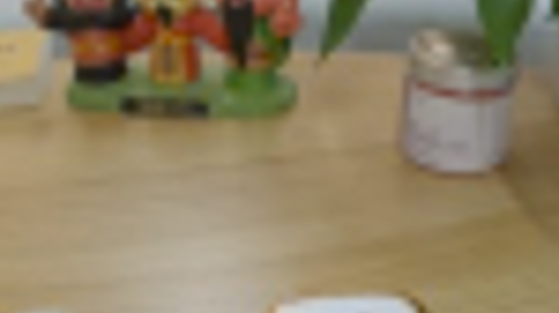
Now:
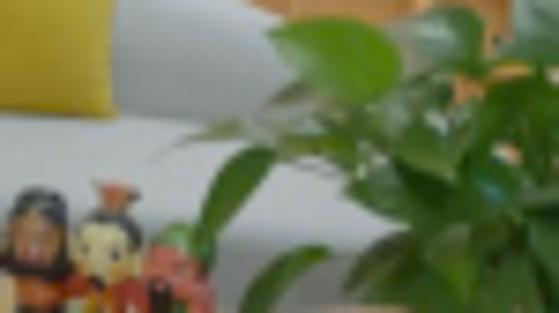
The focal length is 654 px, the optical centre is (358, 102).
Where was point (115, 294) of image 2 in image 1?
[184, 29]
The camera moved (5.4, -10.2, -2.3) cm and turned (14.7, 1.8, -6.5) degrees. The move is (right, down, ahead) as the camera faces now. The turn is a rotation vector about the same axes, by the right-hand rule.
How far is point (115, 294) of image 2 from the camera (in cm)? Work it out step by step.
Same point in image 1: (184, 29)
Lens distortion: too large to triangulate
Estimated depth ≈ 47.4 cm
